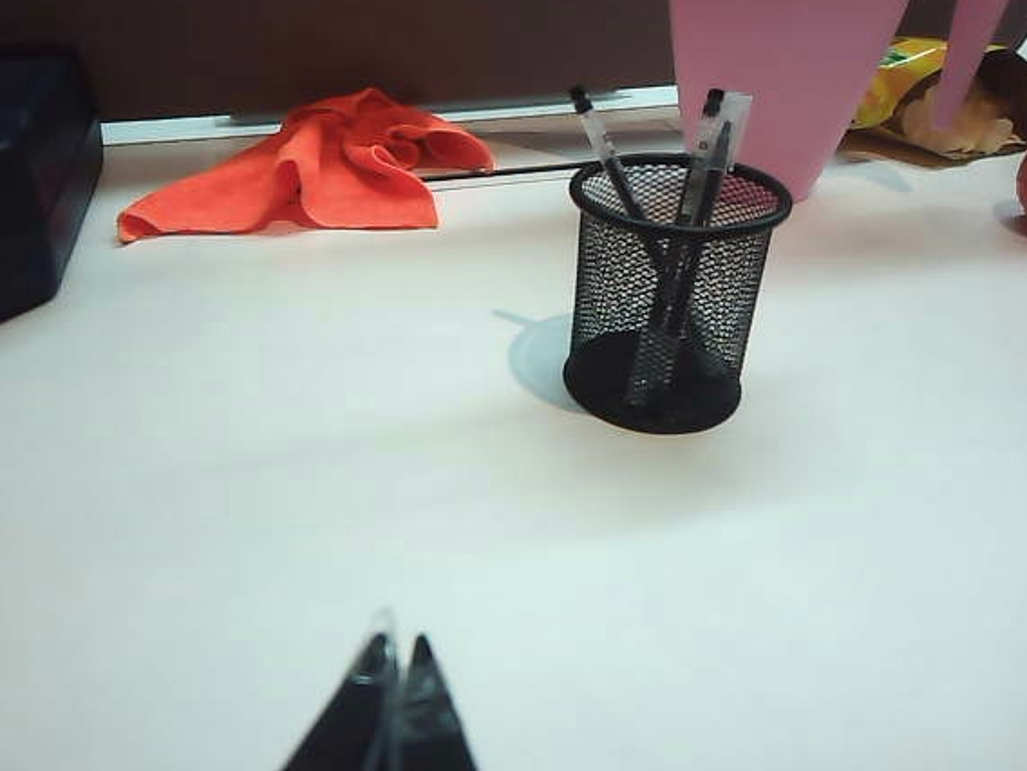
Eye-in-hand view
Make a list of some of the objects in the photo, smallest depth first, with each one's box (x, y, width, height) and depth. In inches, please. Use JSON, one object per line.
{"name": "black mesh pen holder", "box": [564, 154, 228, 280], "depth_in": 13.1}
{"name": "black pen", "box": [626, 89, 126, 316], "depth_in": 13.3}
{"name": "black pen", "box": [570, 85, 74, 134], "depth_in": 13.9}
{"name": "red cloth", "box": [118, 89, 374, 154], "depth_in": 23.9}

